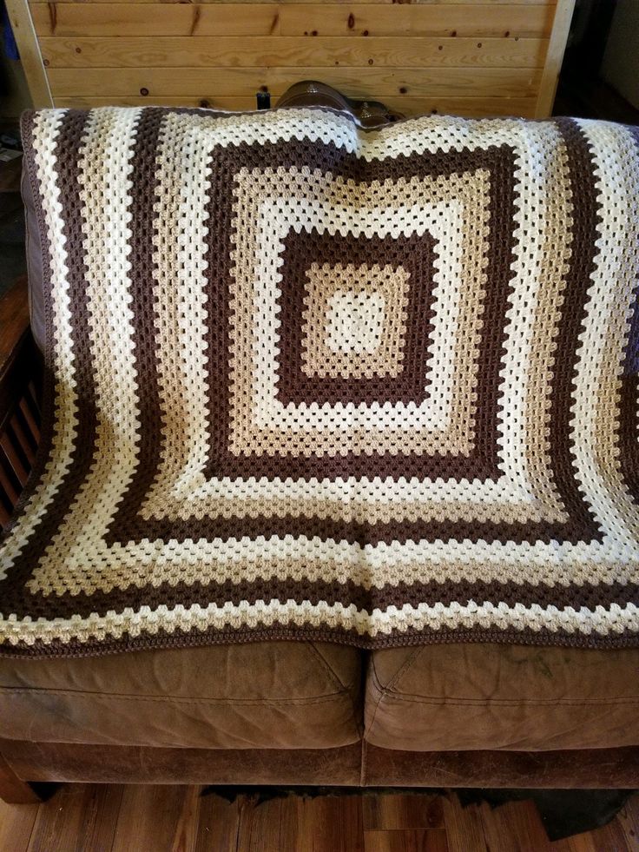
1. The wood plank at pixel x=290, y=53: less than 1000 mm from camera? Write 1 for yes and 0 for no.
0
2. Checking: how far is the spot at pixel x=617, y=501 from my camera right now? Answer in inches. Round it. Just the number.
61
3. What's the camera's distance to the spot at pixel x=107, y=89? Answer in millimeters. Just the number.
2474
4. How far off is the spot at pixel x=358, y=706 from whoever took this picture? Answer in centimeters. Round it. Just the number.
138
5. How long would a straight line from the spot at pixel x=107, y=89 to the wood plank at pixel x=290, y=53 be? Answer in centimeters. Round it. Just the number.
48
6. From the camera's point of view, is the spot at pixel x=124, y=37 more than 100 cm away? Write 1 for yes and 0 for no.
1
